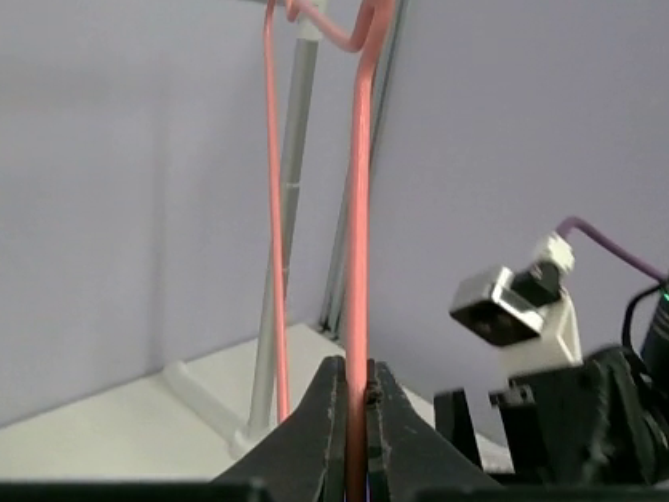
point (479,195) z distance from camera (centimeters) ... 89.8
sensor-to-point (101,339) distance (centimeters) ... 79.5
depth of point (279,43) (centimeters) ... 82.0
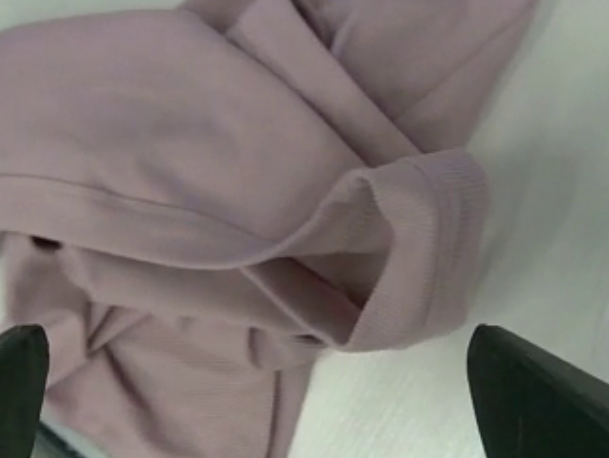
point (273,269) z distance from camera (centimeters) ... 28.3
sensor-to-point (411,199) distance (centimeters) ... 23.4
depth of point (17,38) (centimeters) ... 35.5
